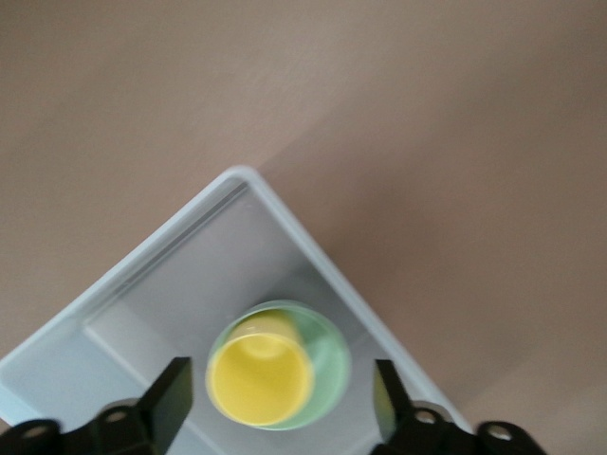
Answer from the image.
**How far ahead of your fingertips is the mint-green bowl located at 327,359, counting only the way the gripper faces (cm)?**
about 18 cm

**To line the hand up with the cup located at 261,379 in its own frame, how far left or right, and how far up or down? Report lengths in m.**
left by 0.03 m; down by 0.07 m

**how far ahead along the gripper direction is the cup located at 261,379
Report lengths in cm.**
about 13 cm

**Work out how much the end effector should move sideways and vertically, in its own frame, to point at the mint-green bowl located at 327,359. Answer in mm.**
right by 30 mm; down by 76 mm

